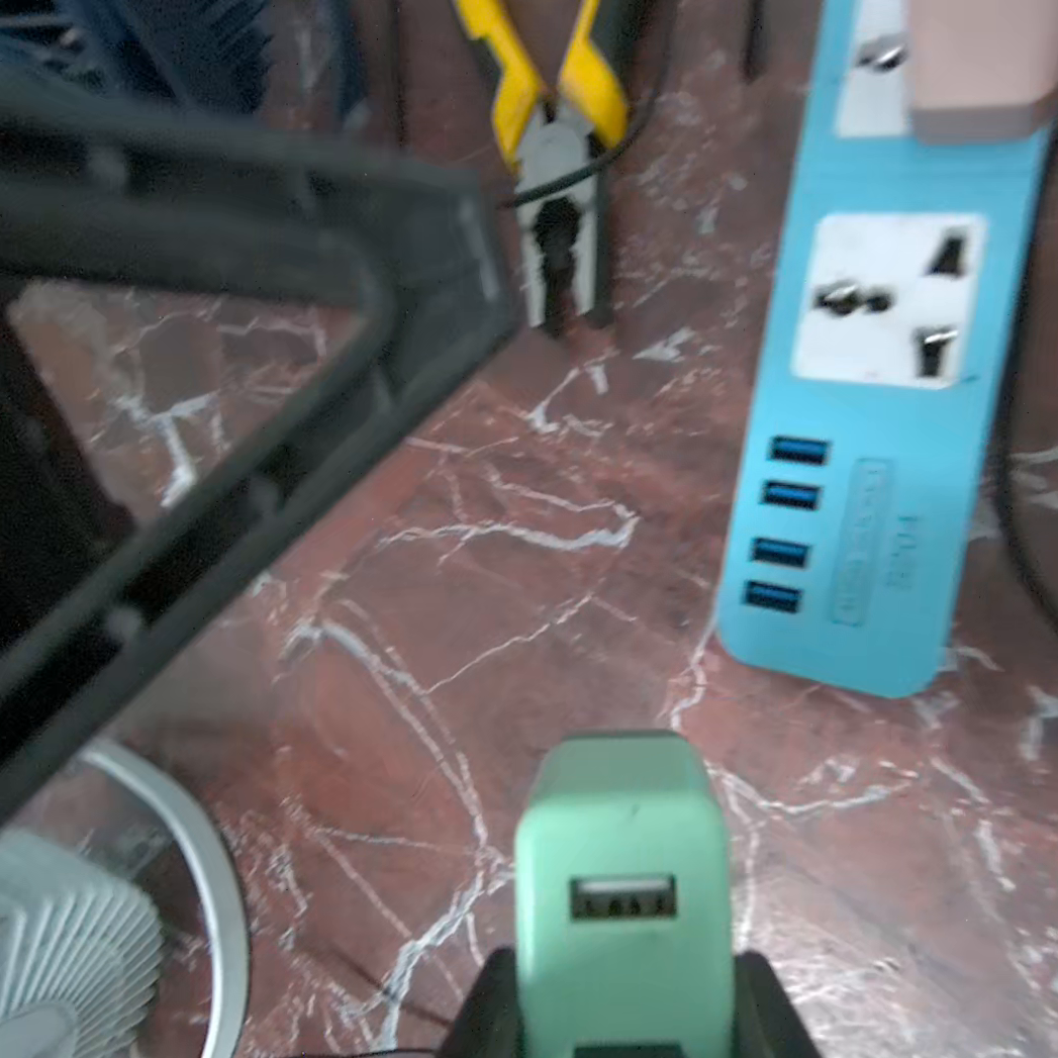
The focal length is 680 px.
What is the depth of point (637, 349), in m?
0.200
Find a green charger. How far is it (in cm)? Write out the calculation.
Position in the image: (623, 836)
Edge pixels: (516, 959), (732, 956)
Span in pixels = √((732 - 516)² + (959 - 956)²) = 216 px
True span ≈ 2.5 cm
Depth = focal length × true span / span in pixels = 680 × 2.5 / 216 = 7.9 cm
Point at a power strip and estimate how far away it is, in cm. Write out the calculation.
Position in the image: (906, 229)
Edge pixels: (767, 325), (1001, 367)
Span in pixels = √((1001 - 767)² + (367 - 325)²) = 238 px
True span ≈ 5.0 cm
Depth = focal length × true span / span in pixels = 680 × 5.0 / 238 = 14.3 cm
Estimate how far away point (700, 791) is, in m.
0.082
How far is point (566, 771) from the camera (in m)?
0.090
